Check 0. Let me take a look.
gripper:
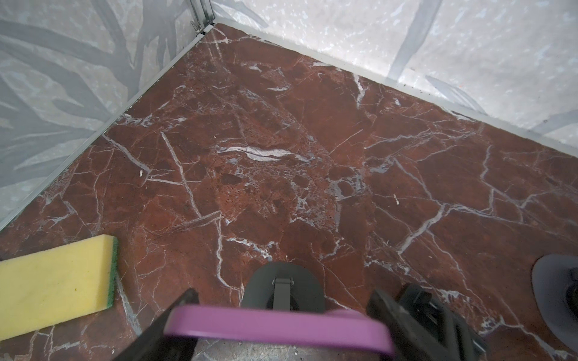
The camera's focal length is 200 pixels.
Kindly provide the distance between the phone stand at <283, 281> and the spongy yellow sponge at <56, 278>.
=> approx. 22.7 cm
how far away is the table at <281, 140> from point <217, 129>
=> approx. 9.5 cm
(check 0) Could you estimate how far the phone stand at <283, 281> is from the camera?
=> approx. 19.8 cm
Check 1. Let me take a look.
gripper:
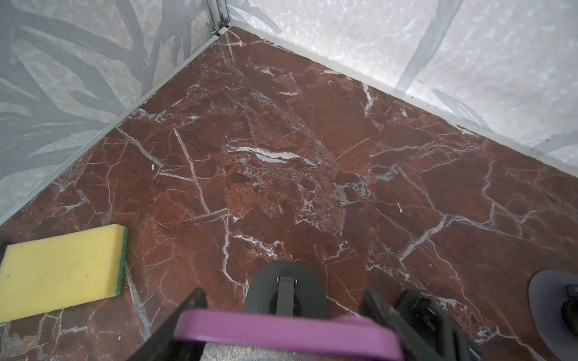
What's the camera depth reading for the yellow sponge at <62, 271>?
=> approx. 20.8 cm
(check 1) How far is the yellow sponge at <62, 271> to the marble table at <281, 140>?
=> approx. 27.7 cm
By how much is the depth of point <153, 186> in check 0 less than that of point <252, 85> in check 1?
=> 7.2 cm
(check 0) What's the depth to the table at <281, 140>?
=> approx. 27.9 cm
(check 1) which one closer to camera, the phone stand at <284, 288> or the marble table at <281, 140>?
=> the phone stand
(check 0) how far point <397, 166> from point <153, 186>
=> approx. 31.1 cm
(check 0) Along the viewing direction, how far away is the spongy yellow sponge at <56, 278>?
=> approx. 20.4 cm
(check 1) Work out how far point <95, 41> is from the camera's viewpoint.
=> approx. 30.7 cm
